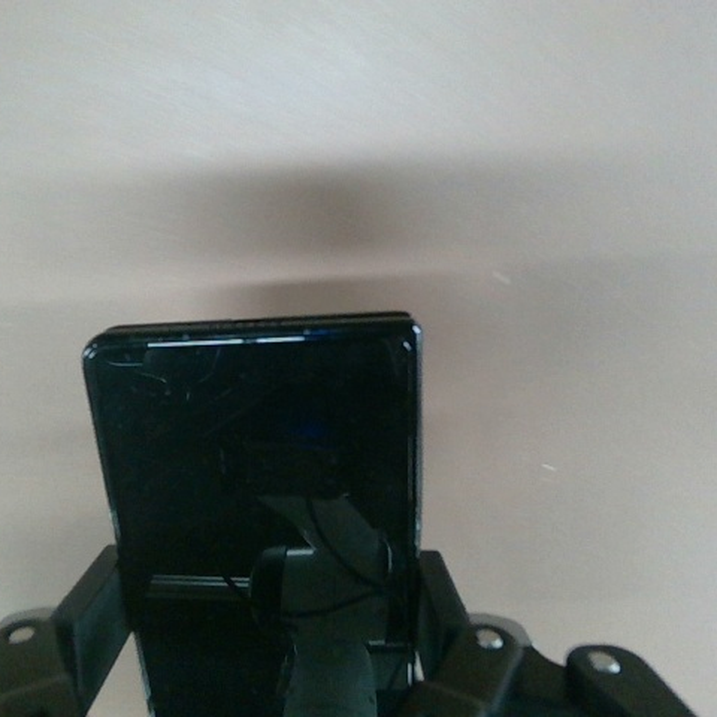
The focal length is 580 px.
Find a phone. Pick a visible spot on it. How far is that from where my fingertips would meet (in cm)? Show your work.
Where the fingertips would meet: pixel (277, 571), depth ≈ 16.4 cm
Phone: pixel (254, 439), depth ≈ 12.4 cm
Forward = object depth - fingertip depth = 12.4 - 16.4 = -4.0 cm
Right of the fingertips ≈ -0.2 cm
Down from the fingertips ≈ -4.3 cm
Straight-line distance = √(forward² + right² + down²) = √((-4.0)² + (-0.2)² + (-4.3)²) = 5.9 cm
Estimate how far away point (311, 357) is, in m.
0.118
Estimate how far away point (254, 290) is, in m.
0.218
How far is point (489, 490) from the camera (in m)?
0.252
